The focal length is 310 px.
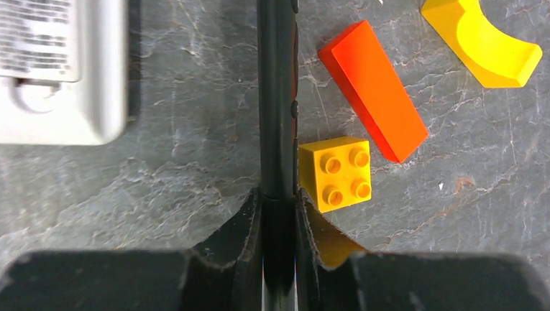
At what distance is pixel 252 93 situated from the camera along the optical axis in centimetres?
14.7

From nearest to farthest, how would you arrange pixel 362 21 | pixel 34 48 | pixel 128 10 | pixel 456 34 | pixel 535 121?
pixel 34 48
pixel 128 10
pixel 362 21
pixel 456 34
pixel 535 121

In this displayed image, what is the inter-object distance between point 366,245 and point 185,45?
15.0 centimetres

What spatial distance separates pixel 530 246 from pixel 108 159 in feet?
1.059

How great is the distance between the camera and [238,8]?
138mm

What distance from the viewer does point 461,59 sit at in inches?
7.32

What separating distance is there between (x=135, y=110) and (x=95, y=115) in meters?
0.023

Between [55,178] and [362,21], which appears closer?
[55,178]

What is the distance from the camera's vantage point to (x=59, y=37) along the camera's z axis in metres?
0.099

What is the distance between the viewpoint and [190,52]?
0.441 feet

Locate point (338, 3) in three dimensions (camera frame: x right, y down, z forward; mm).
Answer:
(32, -76, 155)

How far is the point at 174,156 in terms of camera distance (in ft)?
0.458

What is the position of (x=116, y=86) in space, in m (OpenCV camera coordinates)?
(-0.056, -0.025, 0.112)

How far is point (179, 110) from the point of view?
0.449 ft

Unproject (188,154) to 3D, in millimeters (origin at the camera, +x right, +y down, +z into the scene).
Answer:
(-39, 0, 141)

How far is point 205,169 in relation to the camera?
14.5 cm

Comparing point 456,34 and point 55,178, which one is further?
point 456,34

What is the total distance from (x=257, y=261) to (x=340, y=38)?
0.374ft

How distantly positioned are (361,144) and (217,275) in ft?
0.396

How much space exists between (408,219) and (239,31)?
5.99 inches

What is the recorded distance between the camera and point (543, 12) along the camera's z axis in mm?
210

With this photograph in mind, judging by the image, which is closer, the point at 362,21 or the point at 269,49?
the point at 269,49

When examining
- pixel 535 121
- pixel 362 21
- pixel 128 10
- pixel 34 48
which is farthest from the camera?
pixel 535 121
